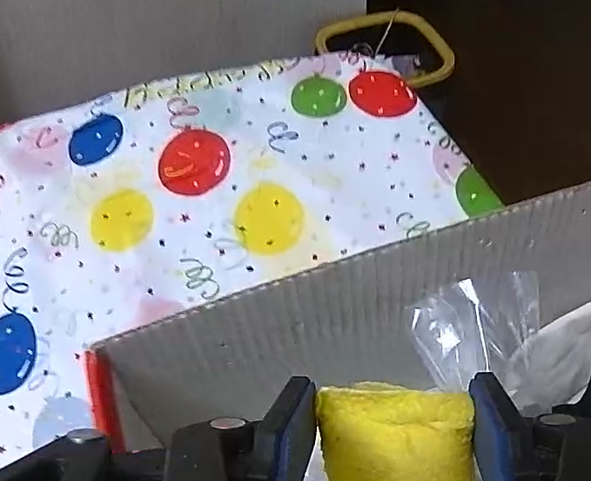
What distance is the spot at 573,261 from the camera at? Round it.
22 cm
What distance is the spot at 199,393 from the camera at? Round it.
21 cm
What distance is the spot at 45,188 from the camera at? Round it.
36 cm
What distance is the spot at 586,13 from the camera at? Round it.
163 cm
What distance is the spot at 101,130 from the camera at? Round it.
39 cm
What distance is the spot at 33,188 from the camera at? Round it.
36 cm
